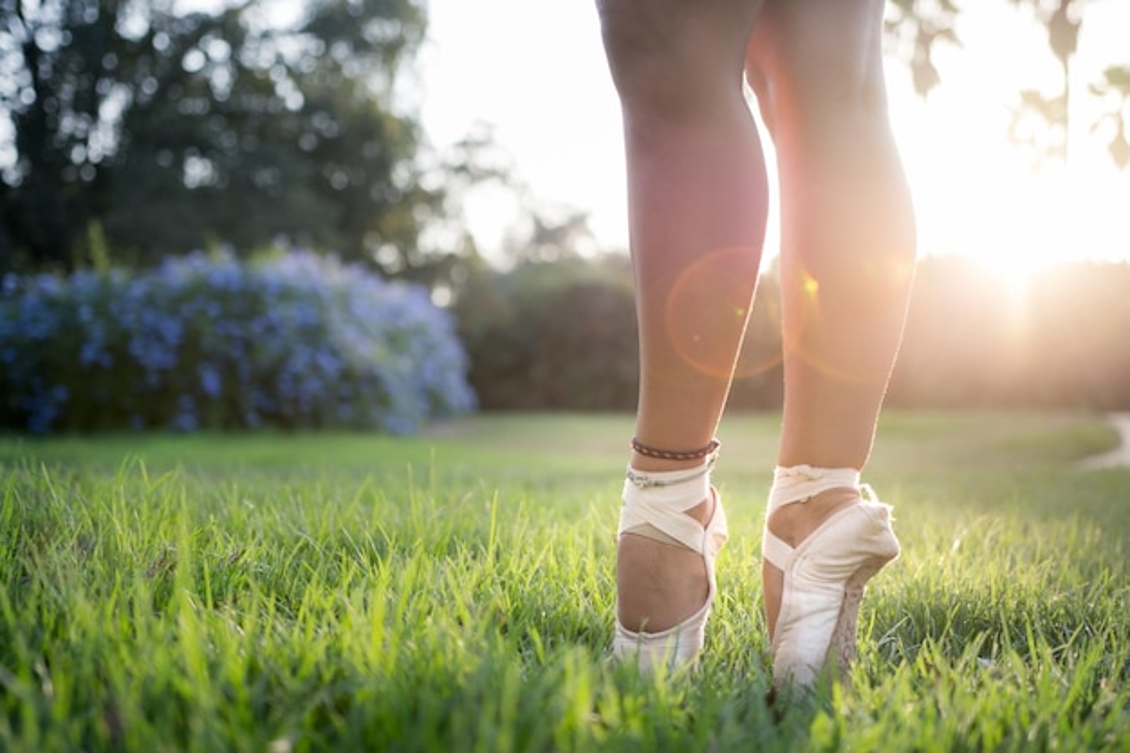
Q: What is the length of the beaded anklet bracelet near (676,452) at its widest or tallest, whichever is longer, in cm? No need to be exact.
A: 8
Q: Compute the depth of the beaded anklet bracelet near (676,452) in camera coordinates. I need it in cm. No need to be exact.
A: 124
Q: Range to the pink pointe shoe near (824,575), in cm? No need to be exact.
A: 122
